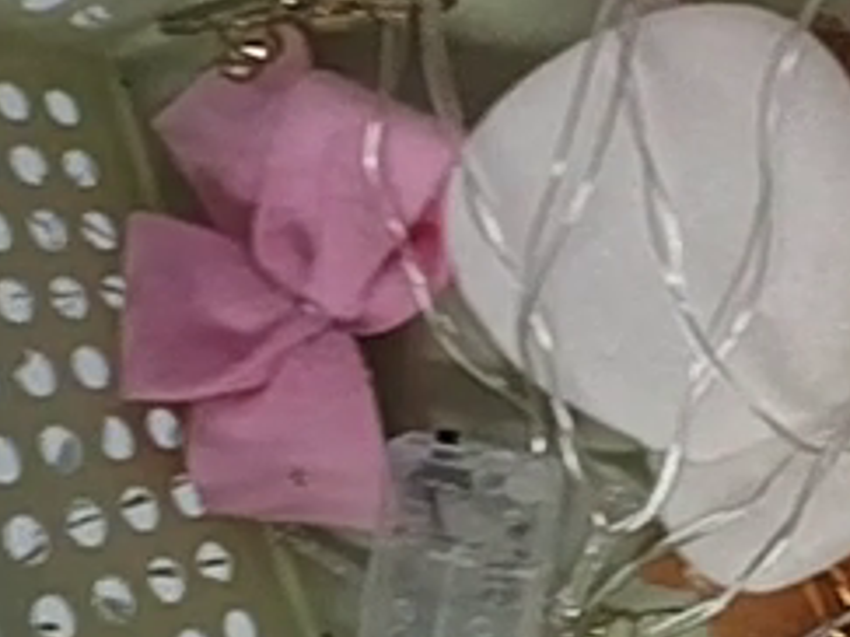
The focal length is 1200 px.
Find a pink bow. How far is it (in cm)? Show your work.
Position in the image: (253, 302)
Edge pixels: (223, 513), (332, 75)
Size in the image = √((332 - 223)² + (513 - 75)²) = 451 px
Physical size ≈ 8.9 cm
Depth = focal length · physical size / size in the image = 1200 · 8.9 / 451 = 23.7 cm
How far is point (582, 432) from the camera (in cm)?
21.3
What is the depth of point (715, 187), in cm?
18.0
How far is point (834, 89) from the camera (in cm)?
17.7
